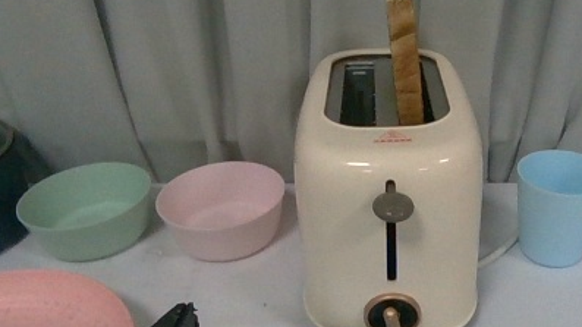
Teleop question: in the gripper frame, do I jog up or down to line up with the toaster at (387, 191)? down
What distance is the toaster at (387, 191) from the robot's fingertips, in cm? around 25.3 cm
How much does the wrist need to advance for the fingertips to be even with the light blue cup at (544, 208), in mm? around 323 mm
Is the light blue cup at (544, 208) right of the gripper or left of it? right
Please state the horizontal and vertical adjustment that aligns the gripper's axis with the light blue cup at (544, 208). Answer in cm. right: 13.8 cm, down: 19.2 cm
